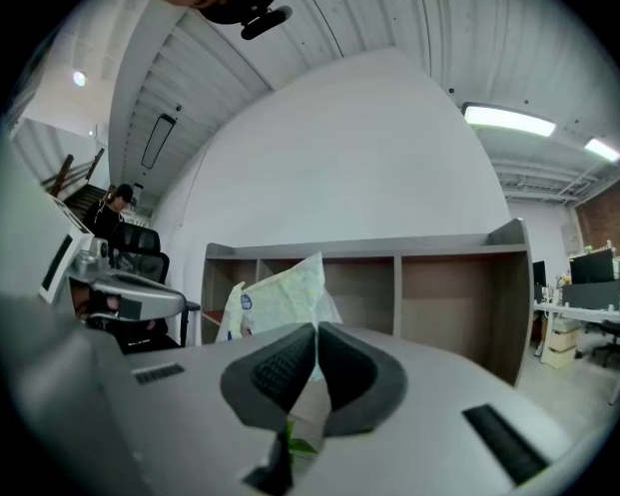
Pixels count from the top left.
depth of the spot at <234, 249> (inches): 23.6
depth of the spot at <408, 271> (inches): 12.0
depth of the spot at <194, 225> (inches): 36.5
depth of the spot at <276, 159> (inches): 24.4
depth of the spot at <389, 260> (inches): 10.6
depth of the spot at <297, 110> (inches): 26.0
